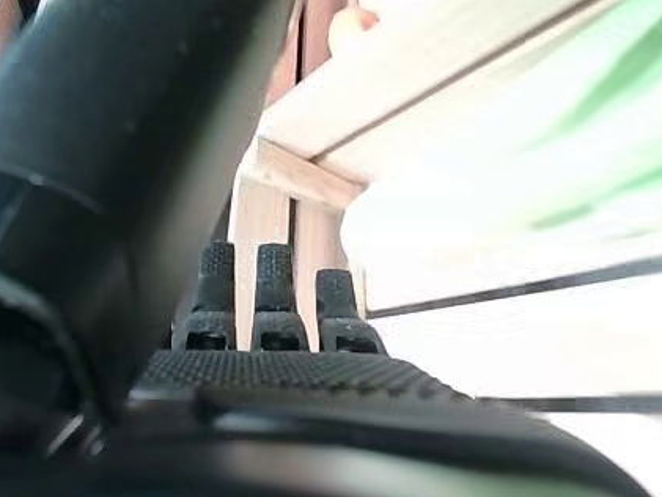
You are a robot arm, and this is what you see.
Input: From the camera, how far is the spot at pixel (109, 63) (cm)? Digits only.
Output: 5.5
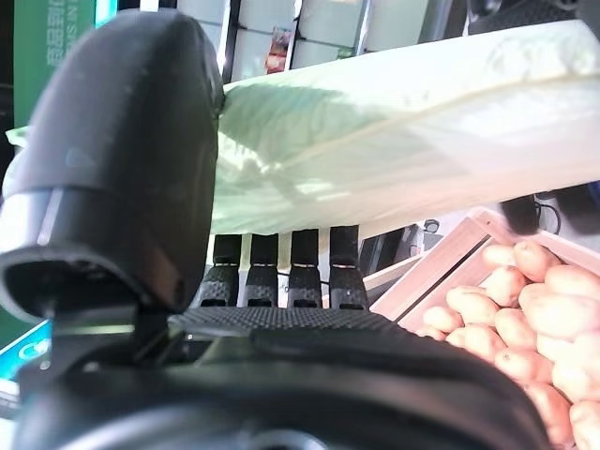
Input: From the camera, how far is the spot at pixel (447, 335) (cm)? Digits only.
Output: 57.1
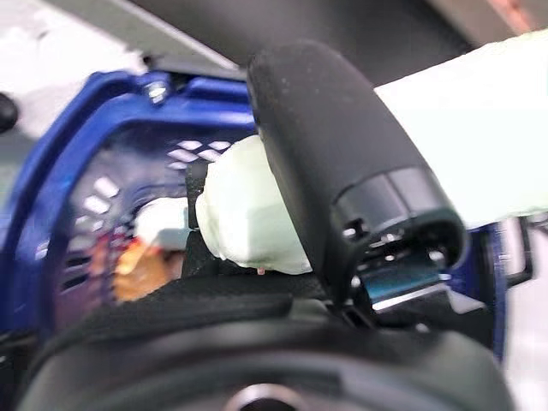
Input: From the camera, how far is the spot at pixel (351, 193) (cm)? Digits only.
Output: 5.4
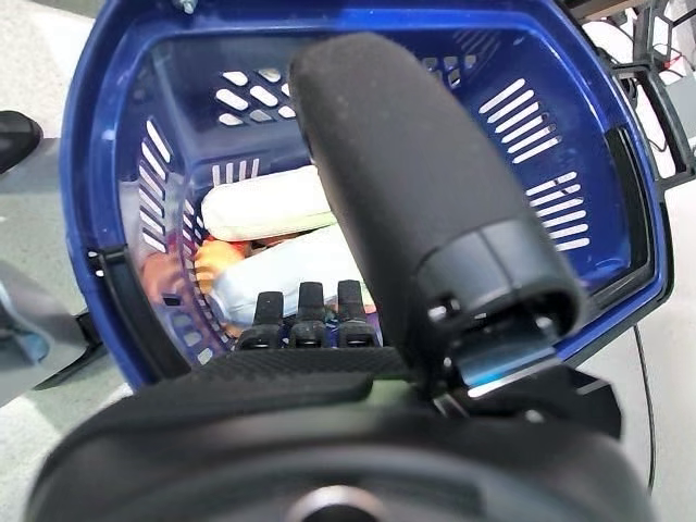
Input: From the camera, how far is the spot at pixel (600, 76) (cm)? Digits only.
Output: 32.3
